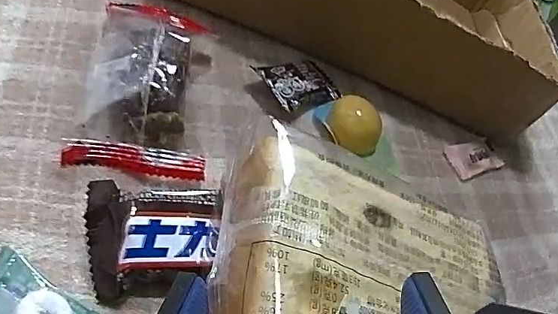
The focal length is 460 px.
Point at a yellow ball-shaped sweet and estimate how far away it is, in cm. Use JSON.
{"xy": [354, 124], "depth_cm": 21.8}
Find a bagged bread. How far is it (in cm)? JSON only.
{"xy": [321, 236], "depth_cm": 13.3}
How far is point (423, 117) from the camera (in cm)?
27.1
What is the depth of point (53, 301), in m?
0.12
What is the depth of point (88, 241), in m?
0.14
